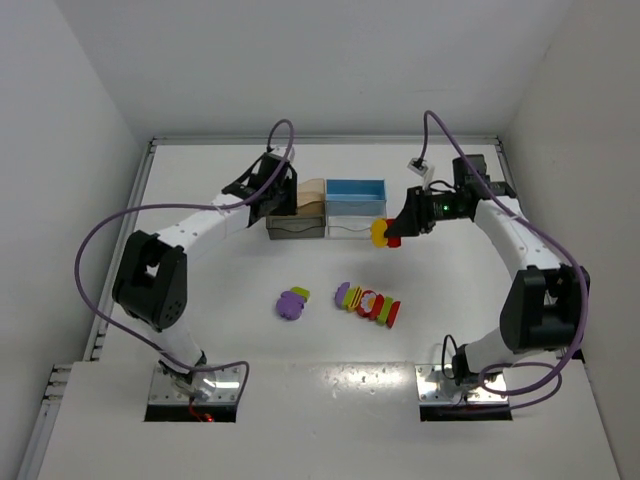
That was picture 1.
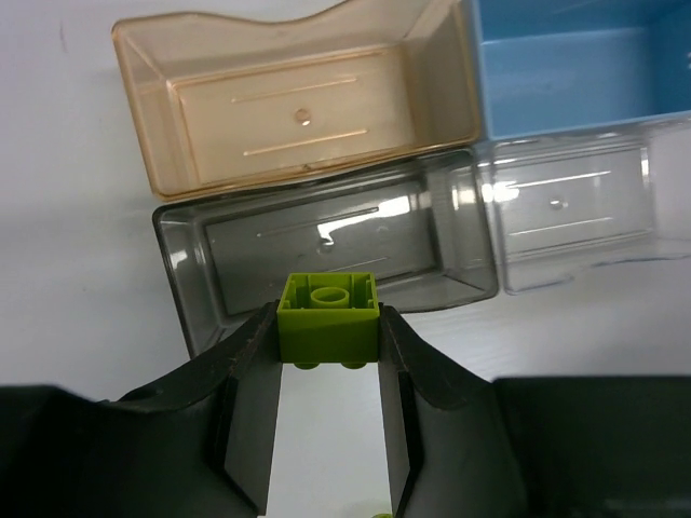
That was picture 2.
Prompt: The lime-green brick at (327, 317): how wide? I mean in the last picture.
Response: About 3.1 centimetres

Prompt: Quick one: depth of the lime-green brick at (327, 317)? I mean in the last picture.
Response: About 12.9 centimetres

